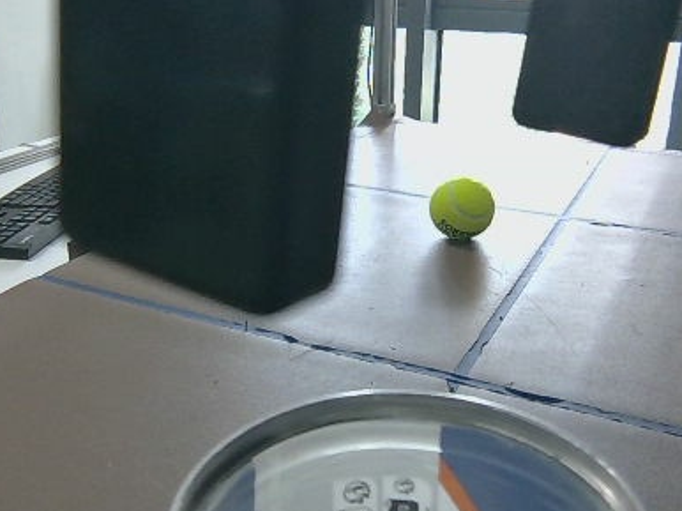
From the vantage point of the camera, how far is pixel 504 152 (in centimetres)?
121.1

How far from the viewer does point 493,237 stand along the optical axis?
2.851 ft

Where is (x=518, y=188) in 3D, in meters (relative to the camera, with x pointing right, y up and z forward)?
(0.227, 0.086, 1.046)

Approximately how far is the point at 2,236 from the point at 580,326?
0.775 m

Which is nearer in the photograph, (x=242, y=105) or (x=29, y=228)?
(x=242, y=105)

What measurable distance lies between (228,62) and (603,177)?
1.059 metres

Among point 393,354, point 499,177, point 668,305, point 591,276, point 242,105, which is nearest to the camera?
point 242,105

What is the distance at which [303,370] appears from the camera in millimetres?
600

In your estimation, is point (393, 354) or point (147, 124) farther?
point (393, 354)

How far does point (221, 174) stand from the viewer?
110mm

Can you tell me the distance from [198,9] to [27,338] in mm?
590

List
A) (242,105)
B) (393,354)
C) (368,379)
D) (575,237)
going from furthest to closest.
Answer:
1. (575,237)
2. (393,354)
3. (368,379)
4. (242,105)

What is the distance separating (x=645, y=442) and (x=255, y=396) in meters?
0.256

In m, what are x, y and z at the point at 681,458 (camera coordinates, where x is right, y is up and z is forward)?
(0.208, -0.124, 0.502)

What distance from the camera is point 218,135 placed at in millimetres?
108

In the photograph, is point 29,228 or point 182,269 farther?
point 29,228

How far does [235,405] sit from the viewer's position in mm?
553

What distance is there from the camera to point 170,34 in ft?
0.352

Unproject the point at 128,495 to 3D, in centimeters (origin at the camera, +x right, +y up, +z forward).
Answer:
(-12.0, -13.5, 46.5)

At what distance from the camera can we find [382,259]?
0.811m

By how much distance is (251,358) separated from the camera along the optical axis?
617 millimetres

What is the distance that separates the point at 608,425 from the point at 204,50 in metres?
0.492

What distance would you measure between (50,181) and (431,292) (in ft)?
2.741
